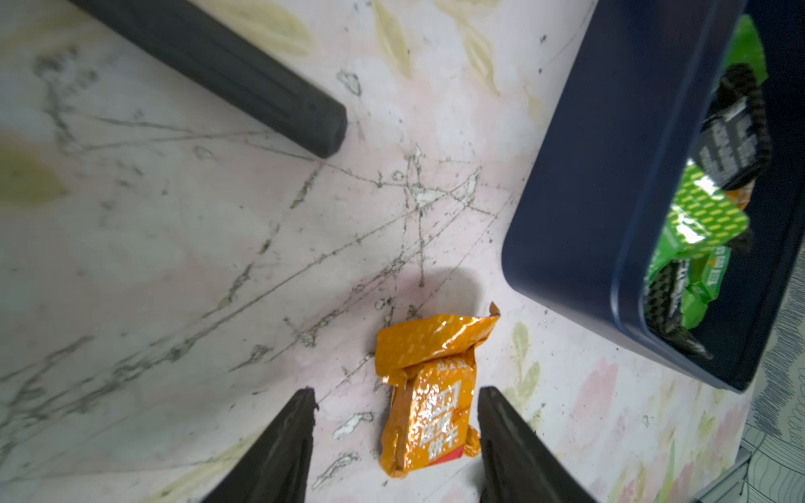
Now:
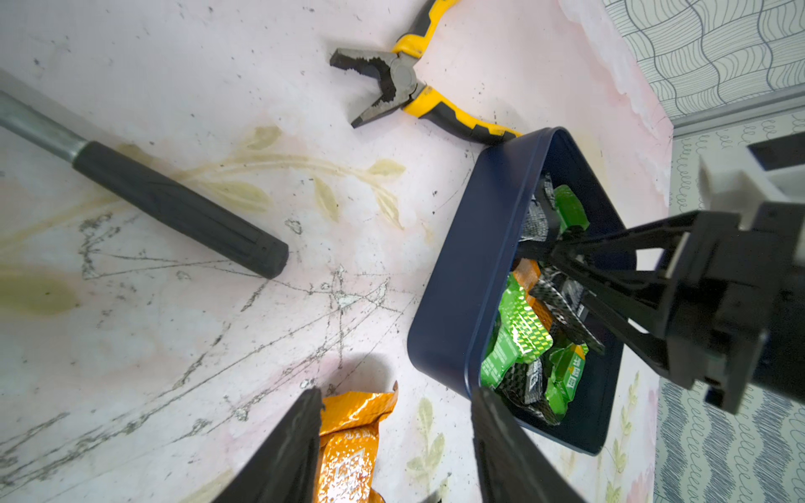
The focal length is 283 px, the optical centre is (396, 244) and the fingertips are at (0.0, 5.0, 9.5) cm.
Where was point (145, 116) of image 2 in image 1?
out of view
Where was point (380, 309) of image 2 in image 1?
[469, 211]
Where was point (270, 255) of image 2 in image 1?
[321, 118]
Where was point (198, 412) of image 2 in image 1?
[254, 337]
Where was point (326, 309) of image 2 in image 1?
[401, 209]
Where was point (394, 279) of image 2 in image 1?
[487, 169]
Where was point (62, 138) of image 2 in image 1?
out of view
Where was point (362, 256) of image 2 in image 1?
[446, 133]
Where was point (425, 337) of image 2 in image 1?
[529, 248]
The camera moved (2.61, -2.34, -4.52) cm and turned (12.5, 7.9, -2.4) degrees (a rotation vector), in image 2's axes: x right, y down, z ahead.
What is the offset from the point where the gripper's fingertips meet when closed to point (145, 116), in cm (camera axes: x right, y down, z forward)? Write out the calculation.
In image 1: out of view, so can't triangulate
Depth by eye ≈ 11.9 cm
Right of the camera ≈ -10.6 cm
Down from the camera ≈ -5.1 cm
From the fingertips = (right, down, depth) - fingertips = (-10.6, -5.1, 11.9) - (0.0, 5.0, 9.5) = (-10.6, -10.1, 2.4) cm
Would the fingertips close on that exact spot? no
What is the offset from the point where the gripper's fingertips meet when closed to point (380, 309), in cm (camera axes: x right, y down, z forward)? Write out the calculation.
In image 1: (469, 211)
Lens distortion: small
With the camera's turn undone = (469, 211) rotated by (-12.5, -7.9, 2.4) degrees = (428, 275)
Parallax in x = 428 - 380 = 48 px
Pixels from centre = 428 - 396 = 32 px
Depth = (focal length · move right - pixels from centre · move ahead) / parallax = (283 · 2.61 - 32 · (-4.52)) / 48 = (738.63 - (-144.64)) / 48 = 883.27 / 48 = 18.4 cm
Right of the camera ≈ -1.1 cm
Down from the camera ≈ 4.0 cm
From the fingertips = (right, down, depth) - fingertips = (-1.1, 4.0, 18.4) - (0.0, 5.0, 9.5) = (-1.1, -1.0, 8.9) cm
Would the fingertips close on that exact spot? no
